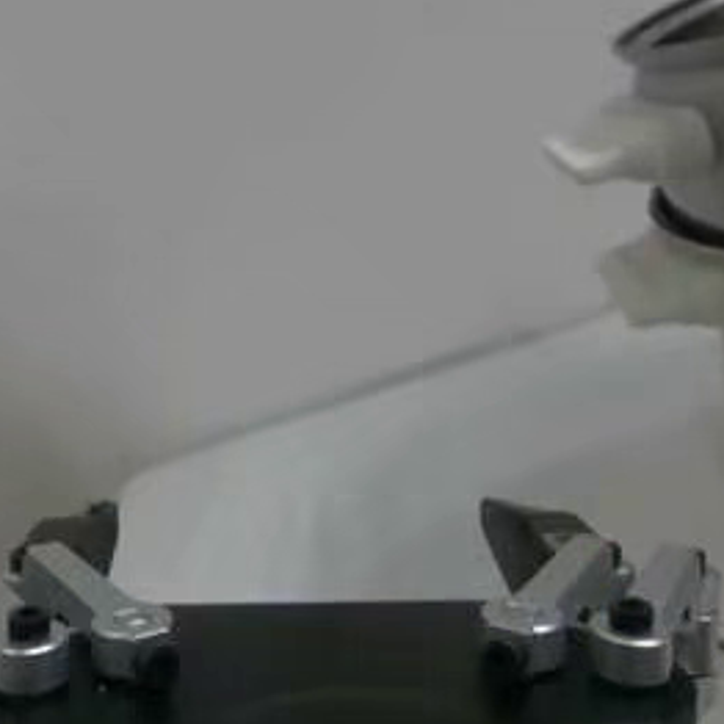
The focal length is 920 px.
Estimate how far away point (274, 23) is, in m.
0.67
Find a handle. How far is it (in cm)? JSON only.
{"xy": [642, 142], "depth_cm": 31.1}
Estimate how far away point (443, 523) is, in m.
0.50
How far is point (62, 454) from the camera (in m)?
0.79
